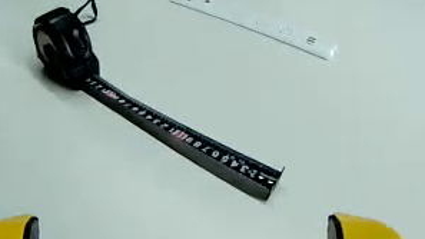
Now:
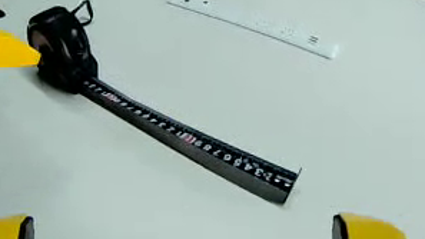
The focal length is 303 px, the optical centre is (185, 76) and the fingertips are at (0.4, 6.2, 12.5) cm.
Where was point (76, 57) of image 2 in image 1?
[78, 56]
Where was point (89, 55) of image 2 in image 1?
[91, 53]
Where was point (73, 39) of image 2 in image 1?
[75, 39]
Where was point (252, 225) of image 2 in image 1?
[236, 220]
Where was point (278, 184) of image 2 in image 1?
[262, 181]
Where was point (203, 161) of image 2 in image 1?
[194, 157]
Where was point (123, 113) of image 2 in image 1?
[121, 110]
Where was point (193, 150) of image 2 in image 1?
[185, 147]
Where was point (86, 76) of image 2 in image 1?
[88, 73]
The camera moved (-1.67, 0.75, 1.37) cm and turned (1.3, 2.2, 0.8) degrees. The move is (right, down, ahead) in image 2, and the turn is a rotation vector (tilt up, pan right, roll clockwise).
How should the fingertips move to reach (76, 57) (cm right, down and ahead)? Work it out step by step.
Match in image 1: (78, 56)
Lens distortion: small
Corrected for the turn = (78, 56) rotated by (-1.3, -2.2, -0.8) degrees = (65, 64)
Parallax in x = 65 − 76 = -11 px
Pixels from centre = 65 − 185 = -120 px
Depth = (focal length × move right − pixels from centre × move ahead) / parallax = (303 × (-1.67) − (-120) × 1.37) / (-11) = (-506.01 − (-164.4)) / (-11) = -341.61 / (-11) = 31.1 cm
Right of the camera ≈ -11.7 cm
Down from the camera ≈ -2.0 cm
From the fingertips = (right, down, depth) − fingertips = (-11.7, -2.0, 31.1) − (0.4, 6.2, 12.5) = (-12.1, -8.2, 18.6) cm
Would the fingertips close on that exact spot? no
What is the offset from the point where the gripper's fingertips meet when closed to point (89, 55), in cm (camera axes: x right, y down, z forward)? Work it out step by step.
Match in image 1: (91, 53)
Lens distortion: small
Corrected for the turn = (91, 53) rotated by (-1.3, -2.2, -0.8) degrees = (78, 61)
Parallax in x = 78 − 89 = -11 px
Pixels from centre = 78 − 185 = -107 px
Depth = (focal length × move right − pixels from centre × move ahead) / parallax = (303 × (-1.67) − (-107) × 1.37) / (-11) = (-506.01 − (-146.59)) / (-11) = -359.42 / (-11) = 32.7 cm
Right of the camera ≈ -10.7 cm
Down from the camera ≈ -2.4 cm
From the fingertips = (right, down, depth) − fingertips = (-10.7, -2.4, 32.7) − (0.4, 6.2, 12.5) = (-11.1, -8.6, 20.2) cm
Would the fingertips close on that exact spot? no
